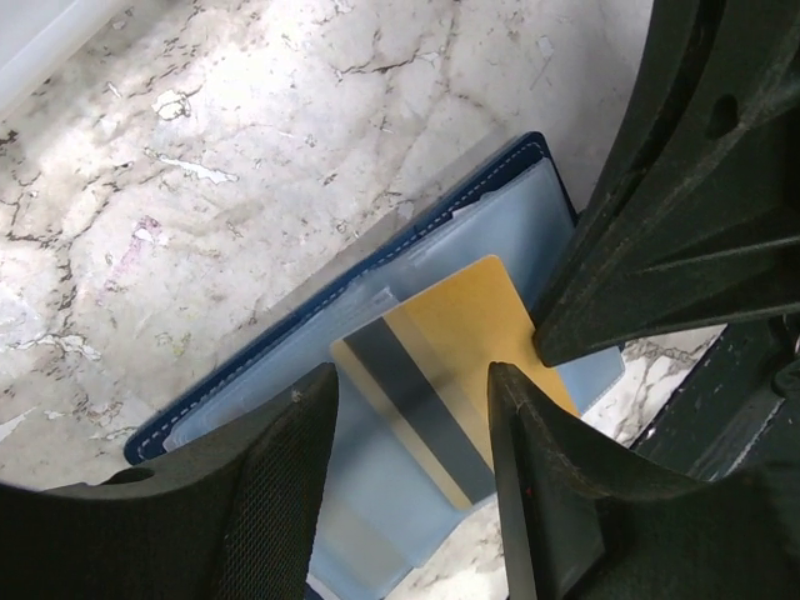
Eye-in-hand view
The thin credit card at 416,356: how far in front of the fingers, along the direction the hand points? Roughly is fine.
Approximately 1 cm.

